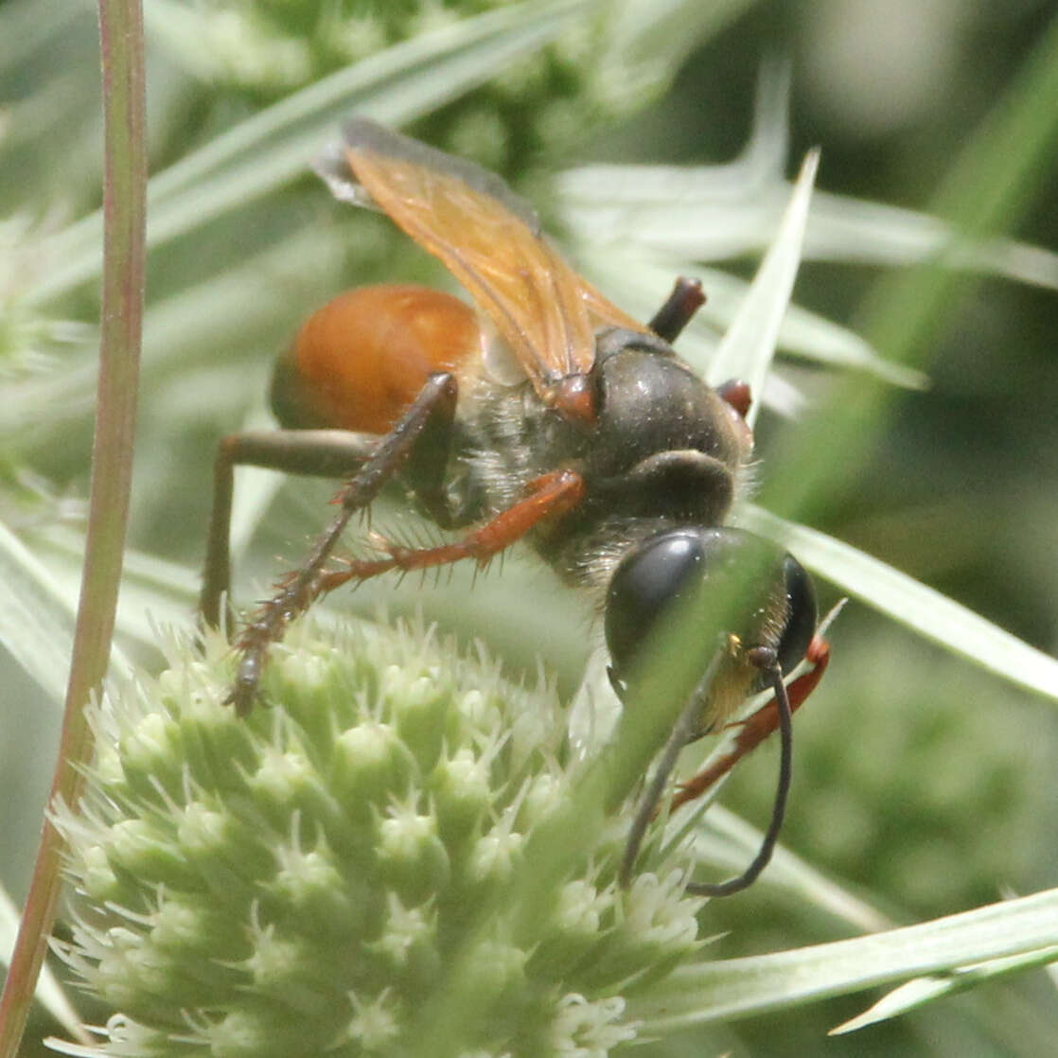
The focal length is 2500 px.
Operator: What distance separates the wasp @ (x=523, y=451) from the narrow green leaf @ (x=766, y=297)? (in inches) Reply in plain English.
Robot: About 0.3 inches apart.
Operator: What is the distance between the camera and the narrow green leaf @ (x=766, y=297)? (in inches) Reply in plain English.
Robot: It's about 2.4 inches away.
